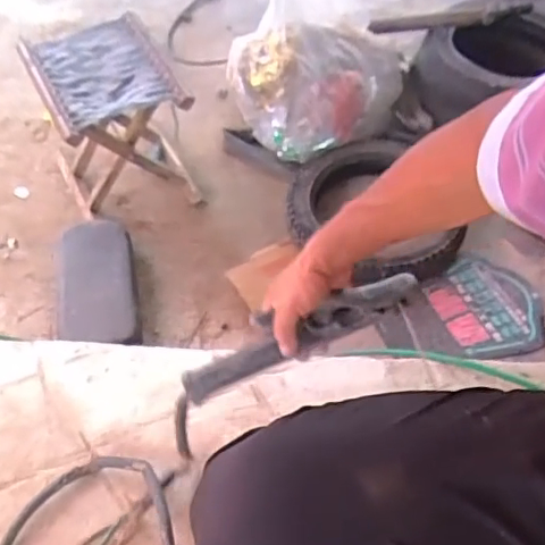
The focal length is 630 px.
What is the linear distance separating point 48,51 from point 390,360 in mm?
905

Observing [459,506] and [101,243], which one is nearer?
[459,506]

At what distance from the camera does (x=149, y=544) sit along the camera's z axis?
2.508ft

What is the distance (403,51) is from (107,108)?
74.4 centimetres

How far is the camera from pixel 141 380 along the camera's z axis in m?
0.886

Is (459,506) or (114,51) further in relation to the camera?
(114,51)

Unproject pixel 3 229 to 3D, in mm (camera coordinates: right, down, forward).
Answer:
(-570, -89, 1343)

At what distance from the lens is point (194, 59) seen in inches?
63.59

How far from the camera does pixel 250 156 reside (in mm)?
1486

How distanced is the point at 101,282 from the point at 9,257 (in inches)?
9.41

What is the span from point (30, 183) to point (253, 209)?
51.9 centimetres

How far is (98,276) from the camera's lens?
4.013 ft

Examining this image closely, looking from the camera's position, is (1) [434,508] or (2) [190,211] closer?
(1) [434,508]

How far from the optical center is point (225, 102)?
1.612 m

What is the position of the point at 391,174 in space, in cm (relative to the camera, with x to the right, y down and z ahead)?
(10.9, -9.0, 59.1)

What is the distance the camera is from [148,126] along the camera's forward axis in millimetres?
1449

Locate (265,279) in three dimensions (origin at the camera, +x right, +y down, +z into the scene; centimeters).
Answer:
(-1.5, 1.6, 129.0)

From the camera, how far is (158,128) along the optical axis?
1.457 m

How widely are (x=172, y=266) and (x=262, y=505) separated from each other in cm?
97.6

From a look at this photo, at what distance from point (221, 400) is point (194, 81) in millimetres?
1050

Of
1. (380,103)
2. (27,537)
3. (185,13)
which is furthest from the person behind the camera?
(185,13)

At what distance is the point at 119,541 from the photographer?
766 mm

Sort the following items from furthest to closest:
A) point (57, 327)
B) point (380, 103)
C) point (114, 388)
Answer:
1. point (380, 103)
2. point (57, 327)
3. point (114, 388)
